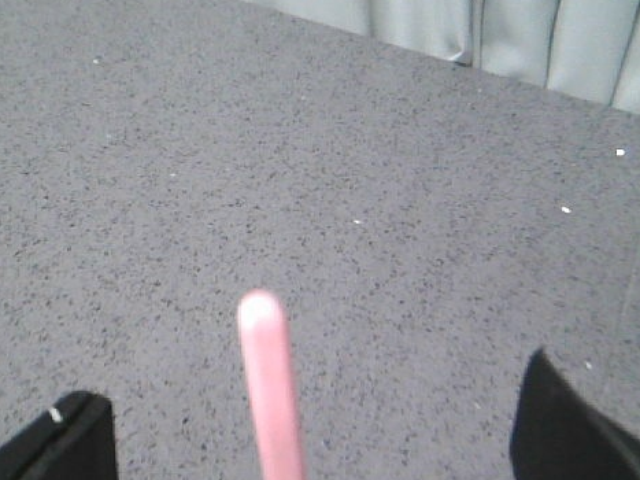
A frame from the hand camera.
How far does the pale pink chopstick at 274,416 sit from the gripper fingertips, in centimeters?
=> 1.0
